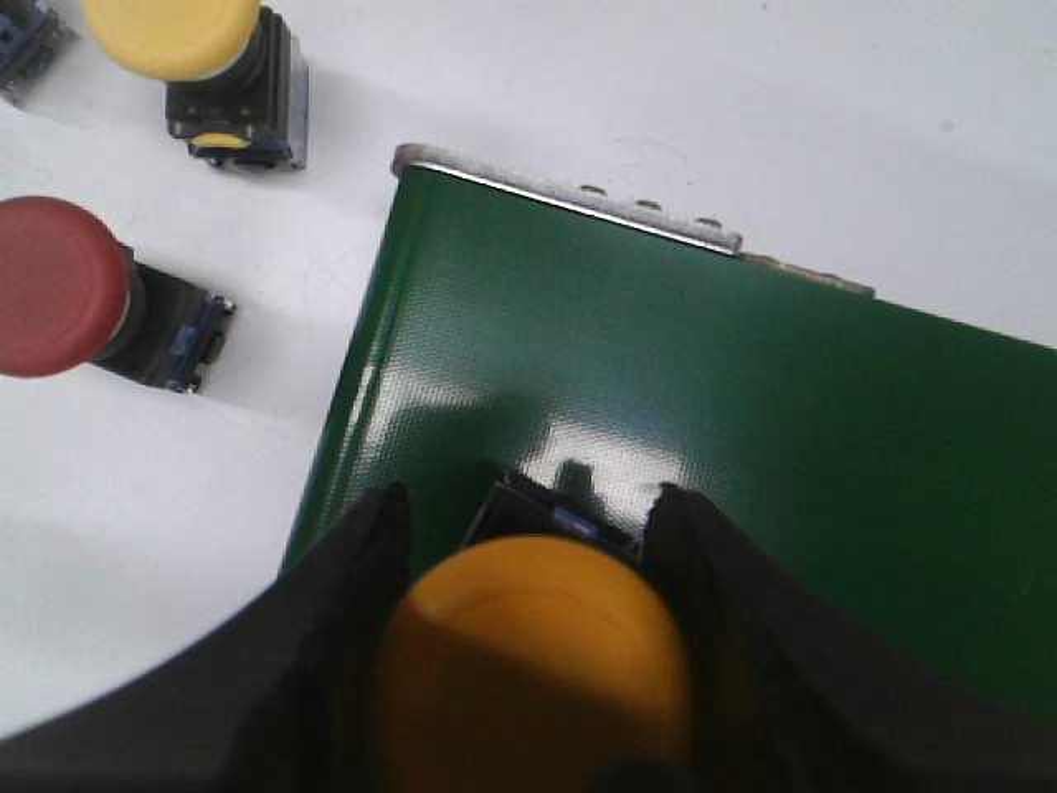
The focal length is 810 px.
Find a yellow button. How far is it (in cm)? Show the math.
Location: (537, 663)
Edges: (379, 664), (686, 664)
Span in the image = 686 − 379 = 307 px
True span ≈ 3.8 cm
Depth = focal length × true span ÷ span in the image = 810 × 3.8 ÷ 307 = 10.0 cm
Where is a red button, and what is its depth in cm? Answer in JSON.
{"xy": [58, 304], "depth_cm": 16.9}
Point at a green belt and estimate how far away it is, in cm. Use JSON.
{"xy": [744, 430], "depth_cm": 18.0}
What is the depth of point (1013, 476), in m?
0.182
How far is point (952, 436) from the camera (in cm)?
18.2
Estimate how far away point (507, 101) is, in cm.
25.8
